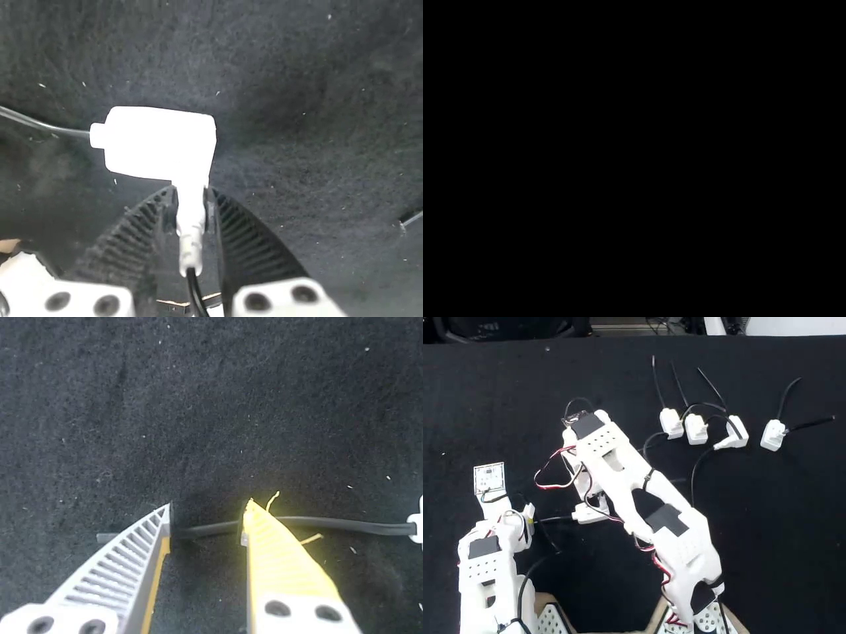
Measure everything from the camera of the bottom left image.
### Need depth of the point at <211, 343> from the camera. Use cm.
Around 13cm.

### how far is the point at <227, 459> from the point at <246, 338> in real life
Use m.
Around 0.05m.

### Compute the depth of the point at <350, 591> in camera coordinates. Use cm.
Around 13cm.

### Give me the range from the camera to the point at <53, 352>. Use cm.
Around 13cm.

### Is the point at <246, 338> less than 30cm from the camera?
Yes.

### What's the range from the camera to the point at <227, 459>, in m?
Around 0.13m.

